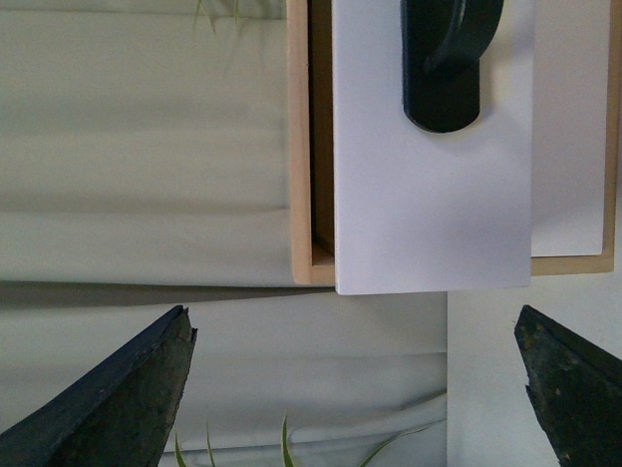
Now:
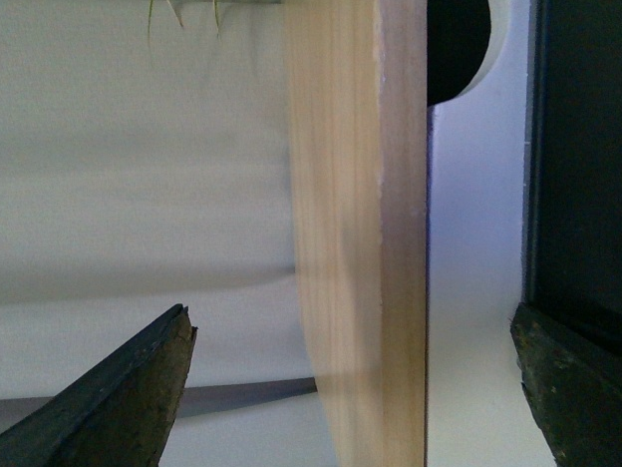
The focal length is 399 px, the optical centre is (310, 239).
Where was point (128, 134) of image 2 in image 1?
[173, 102]
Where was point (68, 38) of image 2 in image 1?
[141, 38]
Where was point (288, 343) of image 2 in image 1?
[276, 258]
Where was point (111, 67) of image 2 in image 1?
[166, 57]
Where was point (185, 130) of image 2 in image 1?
[212, 101]
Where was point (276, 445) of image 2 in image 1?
[263, 334]
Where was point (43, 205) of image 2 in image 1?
[113, 147]
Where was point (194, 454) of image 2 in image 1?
[202, 331]
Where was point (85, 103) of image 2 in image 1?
[147, 80]
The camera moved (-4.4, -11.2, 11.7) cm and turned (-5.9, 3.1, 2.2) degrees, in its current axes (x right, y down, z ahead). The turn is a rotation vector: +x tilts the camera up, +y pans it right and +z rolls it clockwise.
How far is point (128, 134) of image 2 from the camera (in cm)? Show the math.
In image 1: (173, 102)
Lens distortion: small
With the camera's turn undone = (173, 102) rotated by (5.9, -3.1, -2.2) degrees = (136, 57)
Shift in y = 57 - 134 = -77 px
Pixels from centre = 57 - 239 = -182 px
Depth = (focal length * move down - pixels from centre * move ahead) / shift = (399 * (-11.2) - (-182) * 11.7) / (-77) = (-4468.8 - (-2129.4)) / (-77) = -2339.4 / (-77) = 30.4 cm
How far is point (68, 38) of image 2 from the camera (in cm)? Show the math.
In image 1: (141, 38)
Lens distortion: small
With the camera's turn undone = (141, 38) rotated by (5.9, -3.1, -2.2) degrees = (94, -15)
Shift in y = -15 - 38 = -53 px
Pixels from centre = -15 - 239 = -254 px
Depth = (focal length * move down - pixels from centre * move ahead) / shift = (399 * (-11.2) - (-254) * 11.7) / (-53) = (-4468.8 - (-2971.8)) / (-53) = -1497 / (-53) = 28.2 cm
